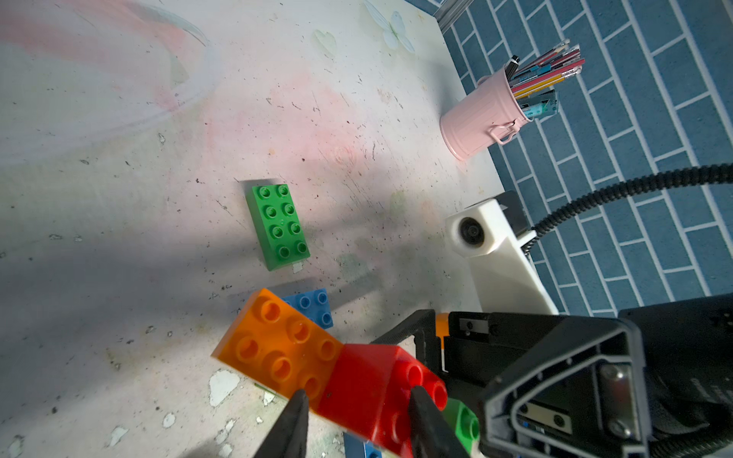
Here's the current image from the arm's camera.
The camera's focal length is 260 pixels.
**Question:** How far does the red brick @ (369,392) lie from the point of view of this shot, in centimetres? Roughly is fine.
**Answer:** 9

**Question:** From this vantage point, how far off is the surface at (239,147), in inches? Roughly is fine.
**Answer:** 9

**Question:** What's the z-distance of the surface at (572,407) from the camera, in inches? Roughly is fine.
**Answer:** 4

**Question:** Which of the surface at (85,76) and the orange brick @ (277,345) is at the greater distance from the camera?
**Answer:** surface at (85,76)

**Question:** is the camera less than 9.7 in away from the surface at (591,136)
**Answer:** nope

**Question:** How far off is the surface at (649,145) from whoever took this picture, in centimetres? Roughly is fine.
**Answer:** 46

